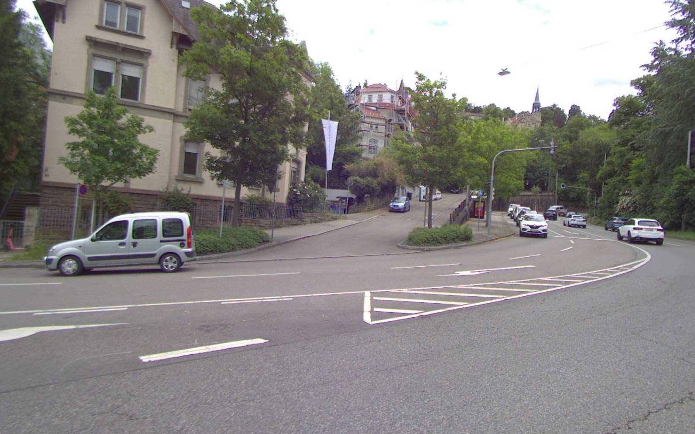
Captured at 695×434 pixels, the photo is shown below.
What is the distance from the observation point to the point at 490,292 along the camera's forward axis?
8.59 m

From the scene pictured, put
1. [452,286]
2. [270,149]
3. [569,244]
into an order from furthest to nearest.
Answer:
[569,244], [270,149], [452,286]

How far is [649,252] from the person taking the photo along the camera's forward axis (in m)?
18.9

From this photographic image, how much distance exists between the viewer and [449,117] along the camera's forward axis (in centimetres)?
2363

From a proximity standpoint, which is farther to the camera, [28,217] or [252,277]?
[28,217]

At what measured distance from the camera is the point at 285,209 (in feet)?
96.5

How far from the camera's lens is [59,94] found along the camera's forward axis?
846 inches

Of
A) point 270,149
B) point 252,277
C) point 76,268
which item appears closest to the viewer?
point 252,277

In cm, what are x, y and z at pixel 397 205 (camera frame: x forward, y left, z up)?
(4168, -490, 108)

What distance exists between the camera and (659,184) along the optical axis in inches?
1659

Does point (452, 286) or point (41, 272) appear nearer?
point (452, 286)

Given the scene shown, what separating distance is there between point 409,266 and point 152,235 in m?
7.68

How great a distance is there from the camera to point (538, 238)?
25.7 m

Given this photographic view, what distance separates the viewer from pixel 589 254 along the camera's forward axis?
17395 millimetres

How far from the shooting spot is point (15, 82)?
19.8 meters

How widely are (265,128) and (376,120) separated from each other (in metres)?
42.0

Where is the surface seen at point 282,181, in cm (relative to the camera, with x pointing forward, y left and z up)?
(2897, 444, 236)

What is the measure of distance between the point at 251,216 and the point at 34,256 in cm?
1202

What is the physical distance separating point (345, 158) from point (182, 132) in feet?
93.9

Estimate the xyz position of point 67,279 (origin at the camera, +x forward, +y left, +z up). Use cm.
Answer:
(1014, 669, -144)

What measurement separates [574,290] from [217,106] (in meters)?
13.7

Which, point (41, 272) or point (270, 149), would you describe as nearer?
point (41, 272)

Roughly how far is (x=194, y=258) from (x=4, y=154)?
1240 centimetres
